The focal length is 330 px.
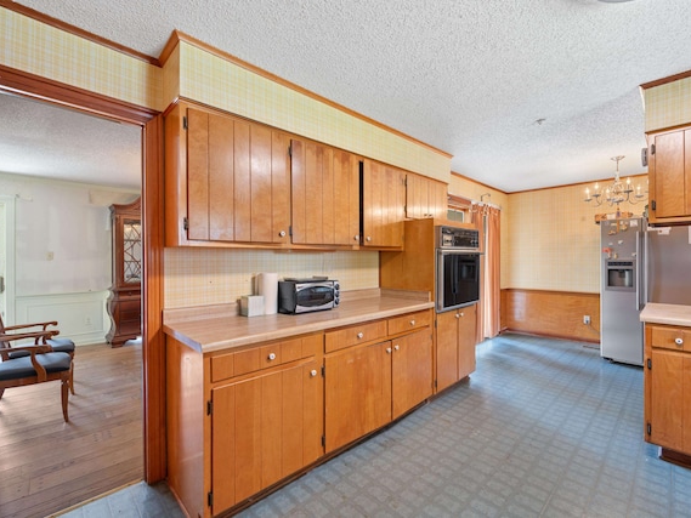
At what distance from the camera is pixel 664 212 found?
2305 millimetres

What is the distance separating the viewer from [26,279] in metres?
4.57

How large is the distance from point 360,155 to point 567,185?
4185 millimetres

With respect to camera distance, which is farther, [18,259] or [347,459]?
[18,259]

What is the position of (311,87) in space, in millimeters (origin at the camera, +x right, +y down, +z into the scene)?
(-244, -1246, 2373)

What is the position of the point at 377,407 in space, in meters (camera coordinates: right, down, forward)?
(0.24, 1.10, 2.42)

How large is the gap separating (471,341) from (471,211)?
216 cm

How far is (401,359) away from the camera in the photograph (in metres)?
2.62

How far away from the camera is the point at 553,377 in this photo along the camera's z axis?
358 cm

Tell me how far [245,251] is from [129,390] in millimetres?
2233

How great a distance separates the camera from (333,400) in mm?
2115

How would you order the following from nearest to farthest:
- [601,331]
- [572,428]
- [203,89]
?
1. [203,89]
2. [572,428]
3. [601,331]

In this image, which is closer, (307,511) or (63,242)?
(307,511)

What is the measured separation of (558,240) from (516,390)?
312 cm

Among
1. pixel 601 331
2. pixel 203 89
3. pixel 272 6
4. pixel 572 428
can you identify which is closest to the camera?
pixel 272 6

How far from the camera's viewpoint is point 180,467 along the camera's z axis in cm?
182

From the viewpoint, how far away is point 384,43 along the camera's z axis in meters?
1.87

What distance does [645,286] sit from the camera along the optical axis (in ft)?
12.4

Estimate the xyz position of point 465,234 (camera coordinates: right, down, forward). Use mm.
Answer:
(1237, -249, 3297)

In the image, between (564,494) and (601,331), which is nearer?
(564,494)

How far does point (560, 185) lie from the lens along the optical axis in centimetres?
520

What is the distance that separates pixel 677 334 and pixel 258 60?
3.19 metres

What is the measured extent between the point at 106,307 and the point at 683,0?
6743 mm
